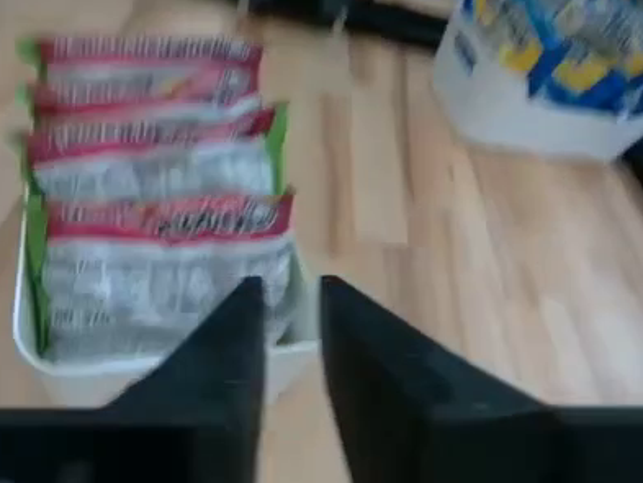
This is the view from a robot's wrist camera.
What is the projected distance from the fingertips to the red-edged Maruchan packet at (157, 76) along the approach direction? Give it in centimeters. 20.5 cm
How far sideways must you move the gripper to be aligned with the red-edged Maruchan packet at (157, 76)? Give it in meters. Left 0.059 m
